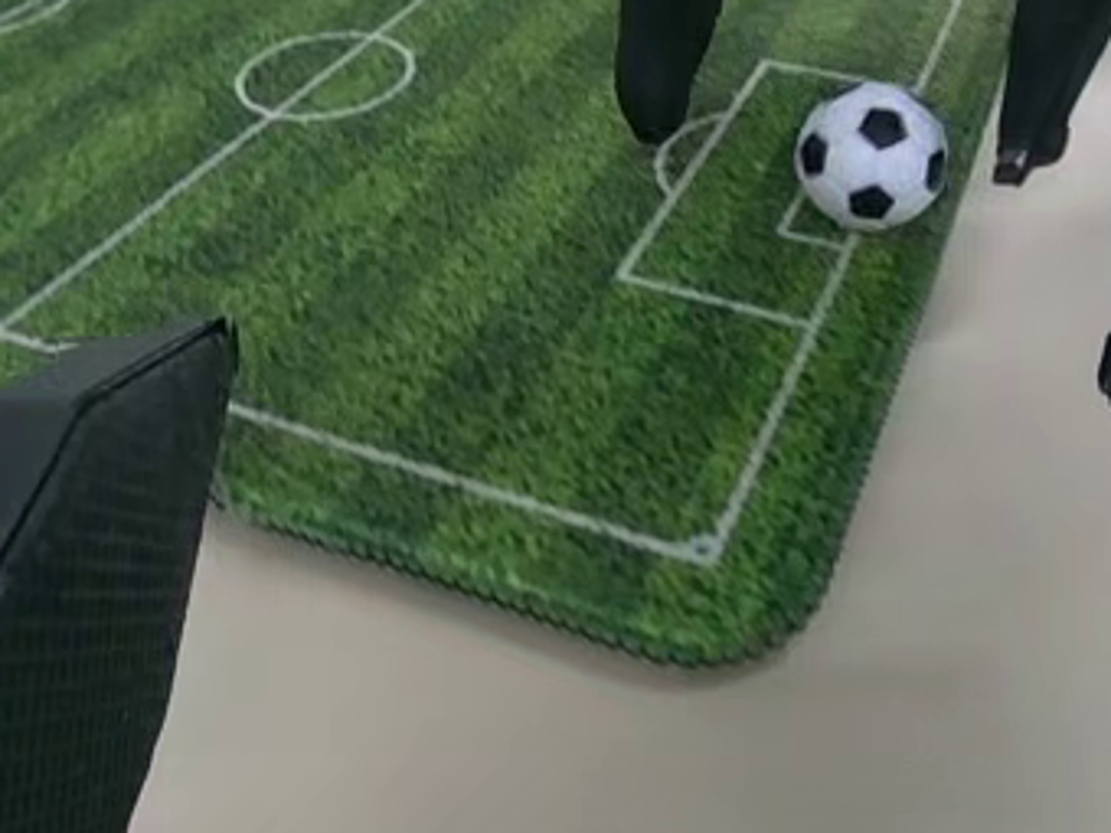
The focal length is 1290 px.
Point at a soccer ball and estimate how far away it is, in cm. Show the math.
Location: (870, 151)
Edge pixels: (811, 203), (934, 111)
Apparent span = √((934 - 811)² + (203 - 111)²) = 154 px
Physical span ≈ 2.3 cm
Distance = focal length × physical span / apparent span = 1290 × 2.3 / 154 = 19.3 cm
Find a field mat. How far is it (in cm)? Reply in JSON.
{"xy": [187, 217], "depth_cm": 20.4}
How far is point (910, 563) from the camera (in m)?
0.149
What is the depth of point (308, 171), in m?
0.215
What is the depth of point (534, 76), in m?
0.242
